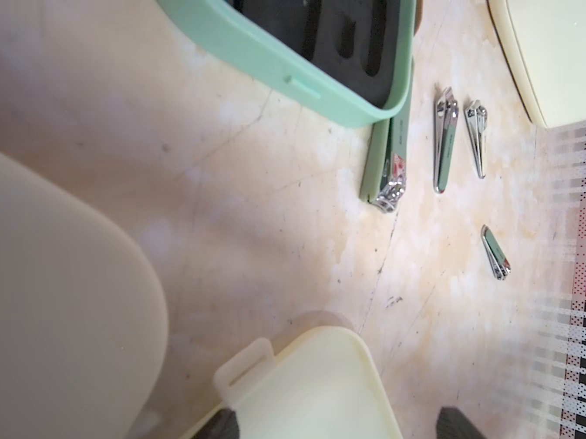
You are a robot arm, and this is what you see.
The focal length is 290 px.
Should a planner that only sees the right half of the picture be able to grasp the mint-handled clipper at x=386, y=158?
Yes
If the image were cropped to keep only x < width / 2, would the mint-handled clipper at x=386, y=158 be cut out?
Yes
